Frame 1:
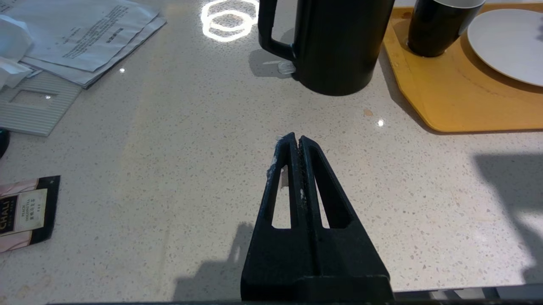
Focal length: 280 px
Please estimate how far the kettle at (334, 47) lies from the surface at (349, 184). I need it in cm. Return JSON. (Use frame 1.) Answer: {"estimate_cm": 18.2}
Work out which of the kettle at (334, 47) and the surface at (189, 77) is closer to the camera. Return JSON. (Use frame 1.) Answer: {"estimate": "kettle at (334, 47)"}
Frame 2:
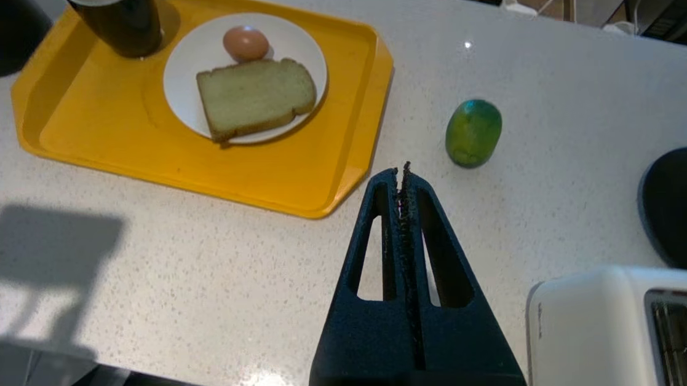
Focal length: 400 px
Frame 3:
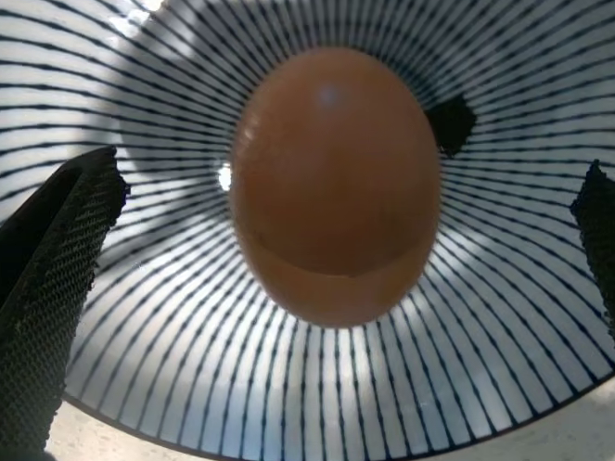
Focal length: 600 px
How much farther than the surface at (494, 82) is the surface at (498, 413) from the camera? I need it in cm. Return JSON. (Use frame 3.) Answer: {"estimate_cm": 3.8}
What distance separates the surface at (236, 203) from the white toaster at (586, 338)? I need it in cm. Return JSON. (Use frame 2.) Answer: {"estimate_cm": 37.8}
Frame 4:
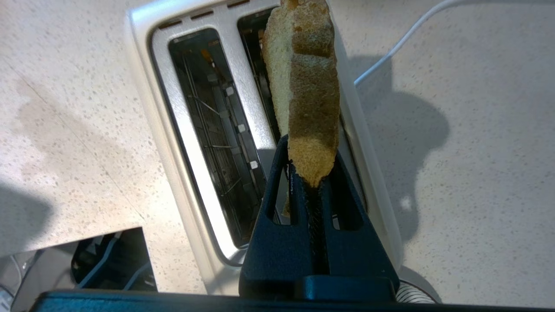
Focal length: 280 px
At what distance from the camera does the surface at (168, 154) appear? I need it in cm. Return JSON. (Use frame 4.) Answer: {"estimate_cm": 15.9}
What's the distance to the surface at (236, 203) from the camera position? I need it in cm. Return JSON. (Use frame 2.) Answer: {"estimate_cm": 47.1}
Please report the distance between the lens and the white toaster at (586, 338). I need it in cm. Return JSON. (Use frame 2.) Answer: {"estimate_cm": 31.4}
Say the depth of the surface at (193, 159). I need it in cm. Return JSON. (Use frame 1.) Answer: {"estimate_cm": 37.0}
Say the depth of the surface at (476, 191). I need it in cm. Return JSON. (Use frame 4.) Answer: {"estimate_cm": 33.6}
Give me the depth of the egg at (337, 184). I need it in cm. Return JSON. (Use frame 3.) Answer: {"estimate_cm": 10.8}
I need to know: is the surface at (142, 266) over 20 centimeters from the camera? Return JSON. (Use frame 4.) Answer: {"estimate": true}
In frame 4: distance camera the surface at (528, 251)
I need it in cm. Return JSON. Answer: {"estimate_cm": 34.1}
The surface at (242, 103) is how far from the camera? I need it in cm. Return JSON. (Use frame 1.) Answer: {"estimate_cm": 42.2}
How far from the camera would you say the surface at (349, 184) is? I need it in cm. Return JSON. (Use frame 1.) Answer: {"estimate_cm": 35.0}
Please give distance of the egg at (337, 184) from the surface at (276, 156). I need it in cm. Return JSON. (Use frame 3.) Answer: {"estimate_cm": 1.2}
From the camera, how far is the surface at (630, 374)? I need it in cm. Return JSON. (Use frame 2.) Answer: {"estimate_cm": 26.7}
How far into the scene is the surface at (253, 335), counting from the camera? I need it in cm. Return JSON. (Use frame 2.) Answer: {"estimate_cm": 41.2}
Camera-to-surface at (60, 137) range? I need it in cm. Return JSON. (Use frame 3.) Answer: {"estimate_cm": 13.2}
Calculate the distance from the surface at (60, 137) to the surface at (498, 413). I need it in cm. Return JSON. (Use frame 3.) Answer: {"estimate_cm": 13.8}
